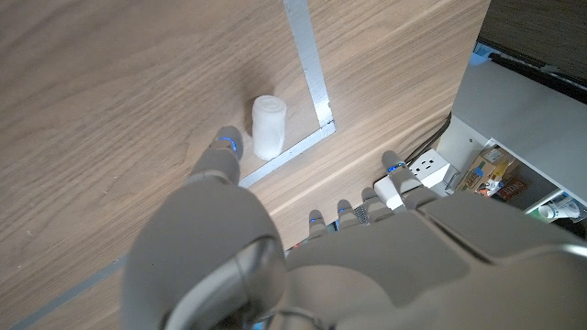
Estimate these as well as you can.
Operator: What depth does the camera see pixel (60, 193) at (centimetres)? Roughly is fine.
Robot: I'd estimate 19 cm.
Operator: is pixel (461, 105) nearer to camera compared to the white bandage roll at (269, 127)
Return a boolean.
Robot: false
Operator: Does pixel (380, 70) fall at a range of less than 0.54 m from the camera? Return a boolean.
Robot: true
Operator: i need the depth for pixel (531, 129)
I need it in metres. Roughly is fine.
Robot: Around 1.10 m.
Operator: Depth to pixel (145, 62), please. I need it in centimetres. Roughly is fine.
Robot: It's 15 cm away.
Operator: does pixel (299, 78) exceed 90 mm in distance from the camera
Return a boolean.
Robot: true
